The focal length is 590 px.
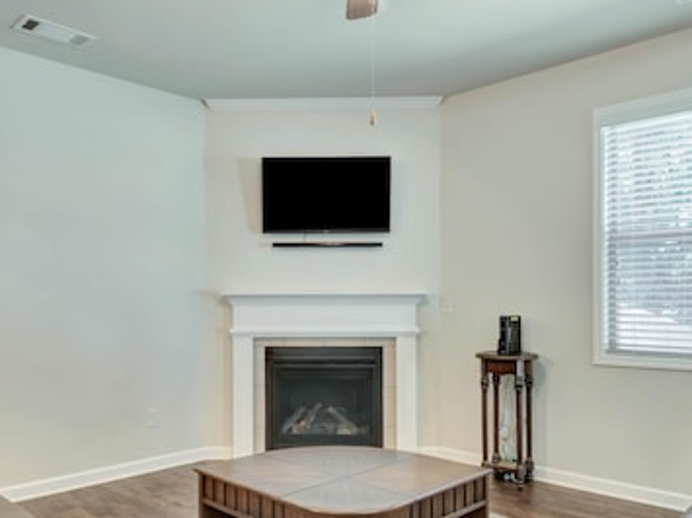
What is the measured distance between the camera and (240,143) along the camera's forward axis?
459 centimetres

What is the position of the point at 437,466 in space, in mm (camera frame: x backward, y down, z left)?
(-2595, 931, -402)

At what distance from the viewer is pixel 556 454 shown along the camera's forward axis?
13.0 ft

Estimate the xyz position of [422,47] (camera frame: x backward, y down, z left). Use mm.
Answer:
(-3726, -1280, -449)

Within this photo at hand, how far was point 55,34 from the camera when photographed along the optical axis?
11.0ft

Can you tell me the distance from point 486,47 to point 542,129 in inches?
30.3

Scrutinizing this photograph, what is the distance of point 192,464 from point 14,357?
1.49 metres

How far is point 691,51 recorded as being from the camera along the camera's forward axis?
3620 mm

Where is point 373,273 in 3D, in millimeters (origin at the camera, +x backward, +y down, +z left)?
(-4588, 124, -198)

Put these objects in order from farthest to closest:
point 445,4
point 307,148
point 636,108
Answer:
point 307,148 → point 636,108 → point 445,4

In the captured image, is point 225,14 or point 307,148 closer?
point 225,14

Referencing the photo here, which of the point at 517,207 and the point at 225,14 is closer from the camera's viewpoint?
the point at 225,14

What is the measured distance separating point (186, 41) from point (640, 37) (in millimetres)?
2697

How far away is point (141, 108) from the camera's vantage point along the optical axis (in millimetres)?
4218

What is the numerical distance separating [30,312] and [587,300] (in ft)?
11.7

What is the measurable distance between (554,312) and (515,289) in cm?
31

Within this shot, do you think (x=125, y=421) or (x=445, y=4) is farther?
(x=125, y=421)

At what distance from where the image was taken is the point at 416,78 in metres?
4.25

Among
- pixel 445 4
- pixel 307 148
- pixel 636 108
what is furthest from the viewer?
pixel 307 148

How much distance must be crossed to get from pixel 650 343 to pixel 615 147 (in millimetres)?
1250

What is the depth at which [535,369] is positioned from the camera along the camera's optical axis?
4.11 metres

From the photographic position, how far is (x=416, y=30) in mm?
3483

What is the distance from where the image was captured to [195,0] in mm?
3064
